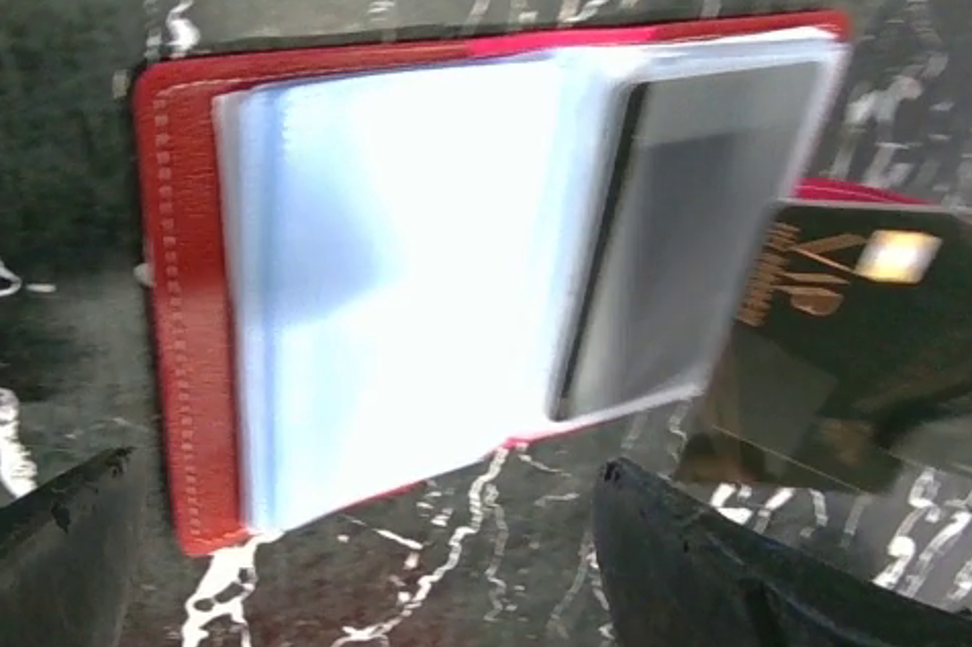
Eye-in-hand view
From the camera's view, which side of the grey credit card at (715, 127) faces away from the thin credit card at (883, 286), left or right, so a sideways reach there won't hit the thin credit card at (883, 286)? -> Left
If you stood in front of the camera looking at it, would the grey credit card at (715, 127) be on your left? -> Yes
